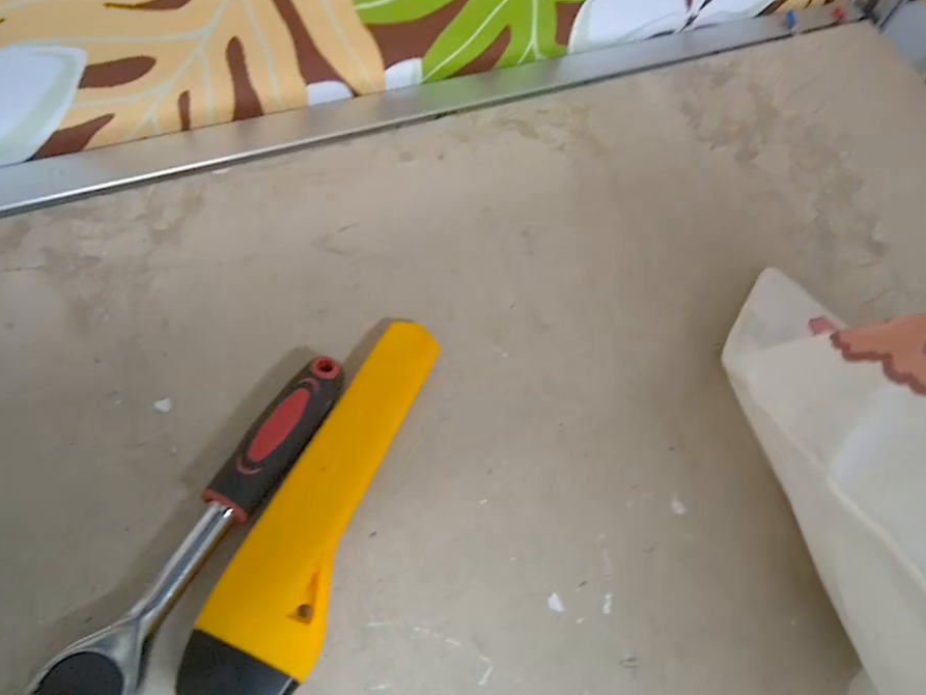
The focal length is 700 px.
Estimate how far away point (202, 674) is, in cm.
21.3
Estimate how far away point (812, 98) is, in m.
0.49
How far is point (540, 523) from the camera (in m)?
0.29
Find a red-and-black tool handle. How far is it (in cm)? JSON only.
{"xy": [244, 484], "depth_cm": 24.2}
